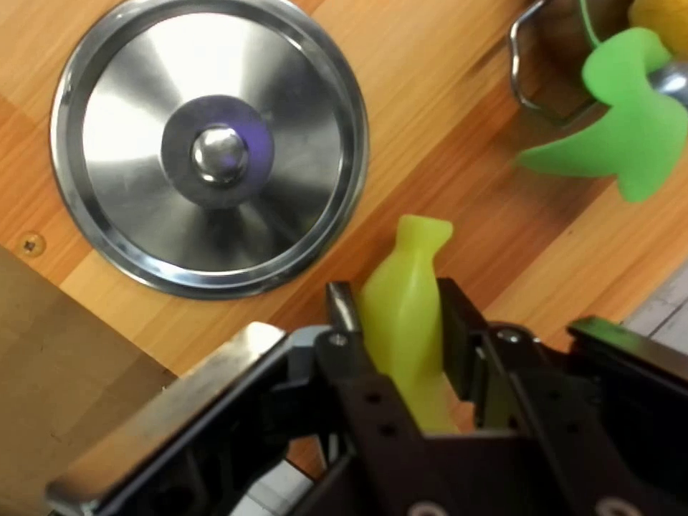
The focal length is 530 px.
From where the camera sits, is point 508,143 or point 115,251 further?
point 508,143

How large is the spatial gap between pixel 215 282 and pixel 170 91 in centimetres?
6.2

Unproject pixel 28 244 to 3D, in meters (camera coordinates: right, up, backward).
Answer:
(-0.099, 0.004, -0.159)

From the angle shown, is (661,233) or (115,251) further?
(661,233)

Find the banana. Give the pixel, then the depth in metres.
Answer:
[410,322], 0.156 metres

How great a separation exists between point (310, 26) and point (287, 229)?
0.064 m

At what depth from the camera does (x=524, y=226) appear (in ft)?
0.660

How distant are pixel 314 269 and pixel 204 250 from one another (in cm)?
3.9

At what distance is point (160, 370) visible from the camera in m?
0.284

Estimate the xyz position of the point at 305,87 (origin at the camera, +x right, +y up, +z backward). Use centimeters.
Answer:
(-1.2, 5.4, -16.6)

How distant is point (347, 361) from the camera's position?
11.8 centimetres

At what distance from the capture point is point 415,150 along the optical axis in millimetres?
184

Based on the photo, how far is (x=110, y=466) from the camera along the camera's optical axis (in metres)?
0.083

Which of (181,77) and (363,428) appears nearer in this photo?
(363,428)

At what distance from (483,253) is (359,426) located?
12.6cm

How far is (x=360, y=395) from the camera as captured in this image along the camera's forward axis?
0.322 feet

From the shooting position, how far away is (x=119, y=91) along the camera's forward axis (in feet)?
0.502

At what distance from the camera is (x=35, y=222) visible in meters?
0.159
